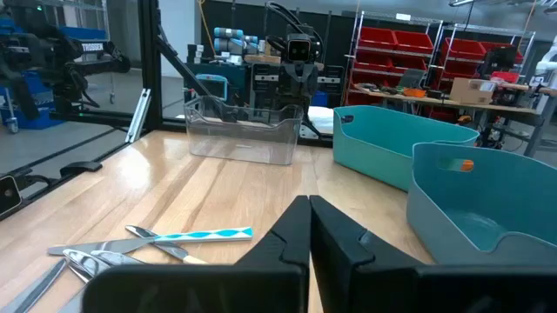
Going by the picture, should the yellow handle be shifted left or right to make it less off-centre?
Right

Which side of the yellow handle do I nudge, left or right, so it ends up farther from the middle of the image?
Right

